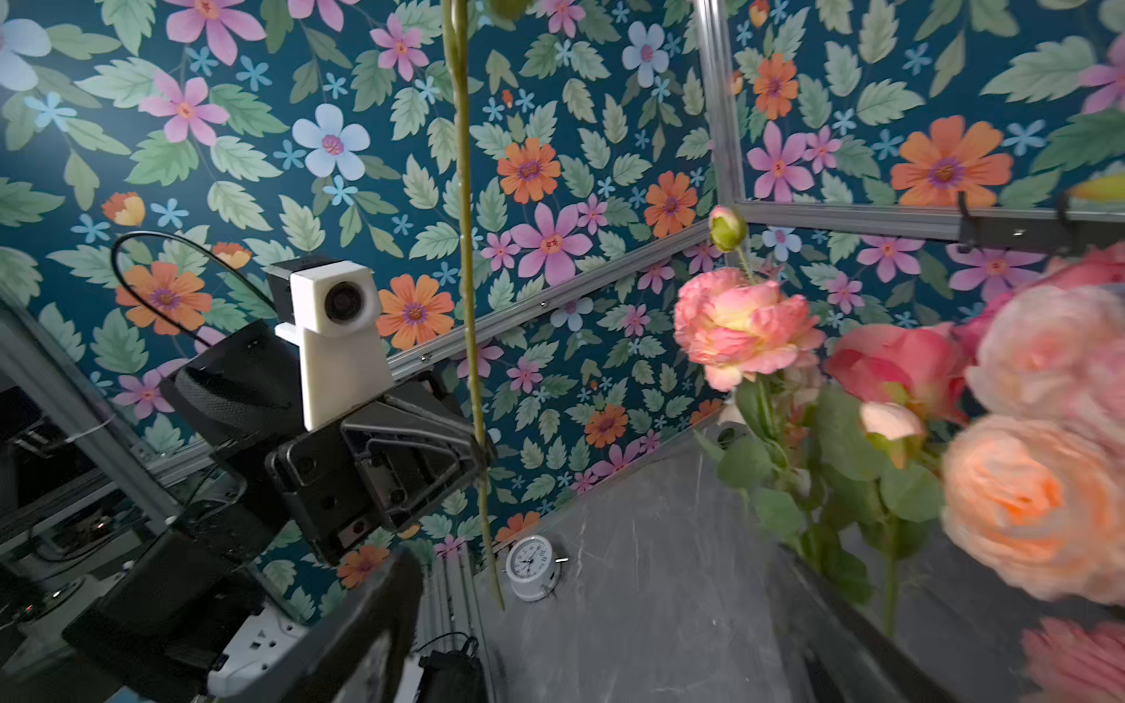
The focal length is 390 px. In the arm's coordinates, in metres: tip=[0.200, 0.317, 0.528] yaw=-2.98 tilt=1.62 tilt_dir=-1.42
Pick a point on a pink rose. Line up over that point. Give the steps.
Pink rose: pixel (880, 355)
Going straight down, the gripper lands: below the picture
Error right in the picture ≈ 0.179 m
Error up in the picture ≈ 0.166 m
Picture right, in the arm's axes = (cos(yaw), sin(yaw)) = (cos(-2.98), sin(-2.98)) = (-0.987, -0.161)
Picture up, in the arm's axes = (-sin(yaw), cos(yaw)) = (0.161, -0.987)
Move = error right × picture right + error up × picture up = 0.179 × (-0.987, -0.161) + 0.166 × (0.161, -0.987) = (-0.150, -0.193) m
Target = tip + move = (0.200, 0.317) + (-0.150, -0.193) = (0.050, 0.124) m
Length of the move = √((-0.150)² + (-0.193)²) = 0.244 m
Lined up to begin with (within 0.02 m)? 0.244 ≥ 0.02, so no
